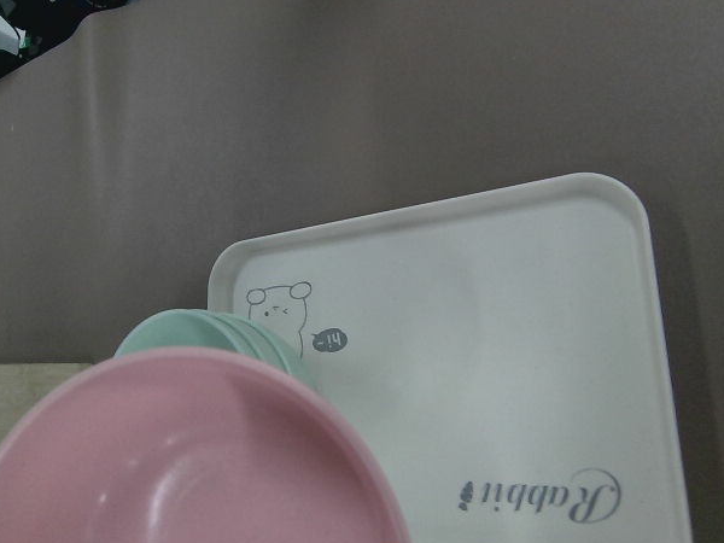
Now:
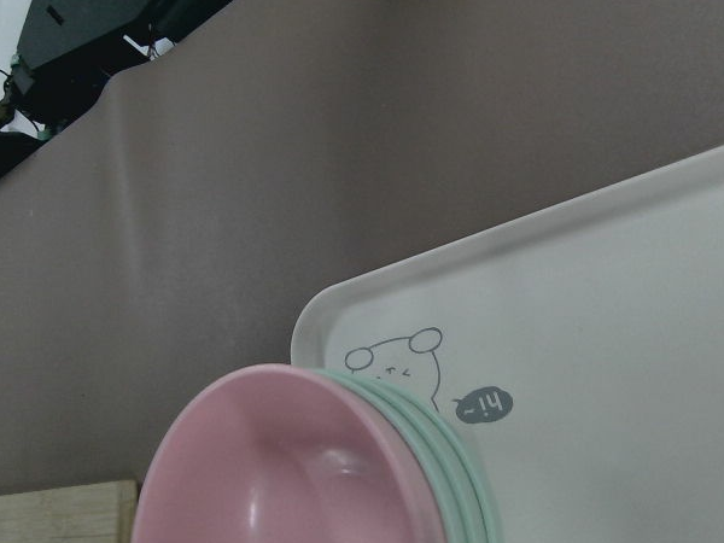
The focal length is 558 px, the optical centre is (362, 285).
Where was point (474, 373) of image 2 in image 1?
[327, 318]
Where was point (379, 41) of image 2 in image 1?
[301, 42]
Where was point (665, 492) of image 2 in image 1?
[419, 408]
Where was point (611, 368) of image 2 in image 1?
[406, 327]
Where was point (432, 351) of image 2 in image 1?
[304, 298]
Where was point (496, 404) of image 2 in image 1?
[337, 341]
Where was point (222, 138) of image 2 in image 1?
[174, 97]
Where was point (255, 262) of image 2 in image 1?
[191, 209]
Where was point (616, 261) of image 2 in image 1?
[423, 255]
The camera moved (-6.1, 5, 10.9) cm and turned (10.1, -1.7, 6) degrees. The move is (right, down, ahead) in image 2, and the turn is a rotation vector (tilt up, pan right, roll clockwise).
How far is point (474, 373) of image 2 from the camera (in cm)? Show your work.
In image 1: (327, 318)
Lens distortion: small
Corrected for the turn = (327, 318) rotated by (-10.1, 1.7, -6) degrees = (352, 421)
Parallax in x = 352 - 474 = -122 px
Pixels from centre = 352 - 362 = -10 px
Depth = (focal length * move right - pixels from centre * move ahead) / parallax = (558 * (-6.1) - (-10) * 10.9) / (-122) = (-3403.8 - (-109)) / (-122) = -3294.8 / (-122) = 27.0 cm
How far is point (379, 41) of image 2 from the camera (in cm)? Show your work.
In image 1: (301, 42)
Lens distortion: small
Corrected for the turn = (301, 42) rotated by (-10.1, 1.7, -6) degrees = (302, 158)
Parallax in y = 158 - 41 = 117 px
Pixels from centre = 158 - 285 = -127 px
Depth = (focal length * move down - pixels from centre * move ahead) / parallax = (558 * 5 - (-127) * 10.9) / 117 = (2790 - (-1384.3)) / 117 = 4174.3 / 117 = 35.7 cm
